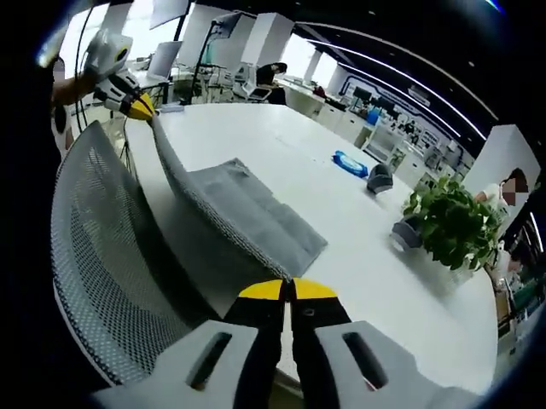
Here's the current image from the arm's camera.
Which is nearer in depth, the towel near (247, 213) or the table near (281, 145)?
the towel
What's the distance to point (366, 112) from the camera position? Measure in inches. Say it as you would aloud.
one hundred twenty-eight inches
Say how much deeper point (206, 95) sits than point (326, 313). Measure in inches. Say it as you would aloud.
eighty-three inches
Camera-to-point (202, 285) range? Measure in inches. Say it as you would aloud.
nine inches
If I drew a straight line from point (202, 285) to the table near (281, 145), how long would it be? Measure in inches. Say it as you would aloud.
twenty-three inches
